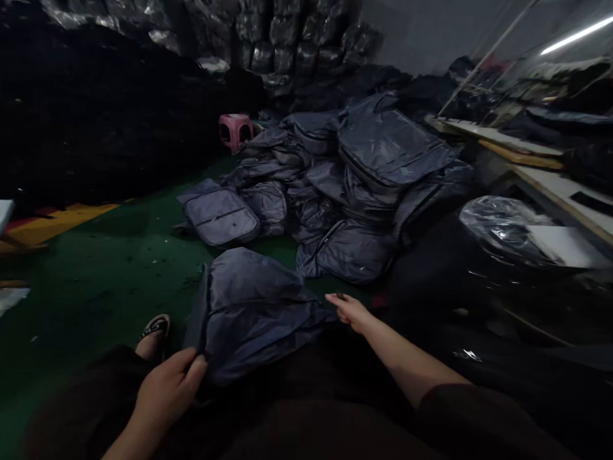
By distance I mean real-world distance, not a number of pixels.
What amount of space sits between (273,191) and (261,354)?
1.069m

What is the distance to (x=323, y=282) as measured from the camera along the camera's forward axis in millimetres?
1026

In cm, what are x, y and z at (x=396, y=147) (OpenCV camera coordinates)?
(38.6, -47.5, 93.7)

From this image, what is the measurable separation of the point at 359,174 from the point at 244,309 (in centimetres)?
87.4

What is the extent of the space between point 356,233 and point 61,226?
5.802 feet

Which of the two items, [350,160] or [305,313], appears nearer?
[305,313]

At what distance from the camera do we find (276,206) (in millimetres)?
1196

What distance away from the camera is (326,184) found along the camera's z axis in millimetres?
1098

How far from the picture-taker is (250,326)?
36.0cm

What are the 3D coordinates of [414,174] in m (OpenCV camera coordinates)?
(0.445, -0.304, 0.901)

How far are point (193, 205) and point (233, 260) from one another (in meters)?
0.942

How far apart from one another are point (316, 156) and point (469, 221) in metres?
0.882

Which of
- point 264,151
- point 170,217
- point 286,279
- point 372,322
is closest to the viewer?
point 372,322

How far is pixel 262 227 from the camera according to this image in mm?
1195

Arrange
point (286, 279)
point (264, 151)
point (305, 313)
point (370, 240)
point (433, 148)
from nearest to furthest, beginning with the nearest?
point (305, 313) → point (286, 279) → point (433, 148) → point (370, 240) → point (264, 151)

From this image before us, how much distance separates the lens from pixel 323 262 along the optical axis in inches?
44.94

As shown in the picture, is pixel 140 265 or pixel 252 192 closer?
pixel 140 265

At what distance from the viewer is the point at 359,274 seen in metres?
1.084

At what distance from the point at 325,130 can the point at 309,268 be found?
3.263 feet

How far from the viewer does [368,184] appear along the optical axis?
98.5 centimetres

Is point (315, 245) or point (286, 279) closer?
point (286, 279)

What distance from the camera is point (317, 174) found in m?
1.131

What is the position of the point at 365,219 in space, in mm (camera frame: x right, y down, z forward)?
(321, -78, 1171)
